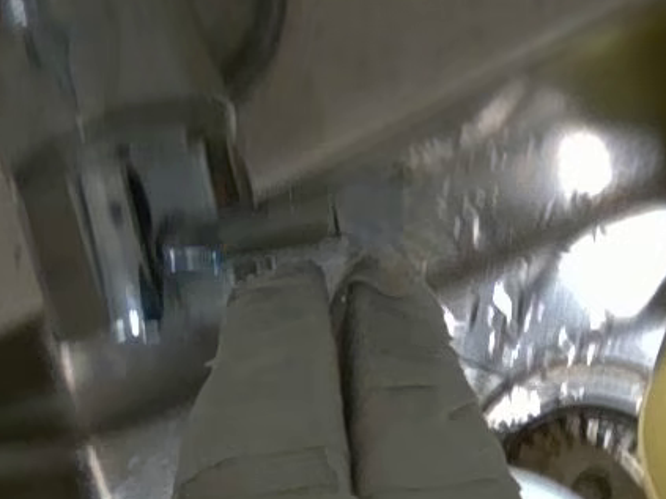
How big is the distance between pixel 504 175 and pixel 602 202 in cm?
4.1

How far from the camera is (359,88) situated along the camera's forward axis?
0.25m

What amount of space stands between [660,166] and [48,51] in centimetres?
28.9

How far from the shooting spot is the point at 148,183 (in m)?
0.19

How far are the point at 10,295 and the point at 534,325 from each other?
0.754 feet

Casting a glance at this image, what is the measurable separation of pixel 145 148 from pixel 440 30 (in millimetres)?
84

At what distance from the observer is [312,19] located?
25.1cm

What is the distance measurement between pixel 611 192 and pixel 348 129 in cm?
20.5

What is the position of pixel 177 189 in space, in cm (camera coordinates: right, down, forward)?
(-2.9, -1.1, 18.9)

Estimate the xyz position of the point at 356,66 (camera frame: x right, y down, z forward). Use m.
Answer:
(0.005, -0.042, 0.247)

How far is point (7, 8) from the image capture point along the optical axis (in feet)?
0.60

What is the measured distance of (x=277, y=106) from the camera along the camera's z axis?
0.833 ft

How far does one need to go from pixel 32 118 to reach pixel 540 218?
0.28 meters

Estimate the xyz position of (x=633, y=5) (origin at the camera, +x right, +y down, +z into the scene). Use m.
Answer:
(0.062, -0.051, 0.227)

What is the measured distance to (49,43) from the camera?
0.615 feet

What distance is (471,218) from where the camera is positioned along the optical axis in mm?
442

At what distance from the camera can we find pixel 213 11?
9.45 inches

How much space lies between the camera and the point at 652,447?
0.38m
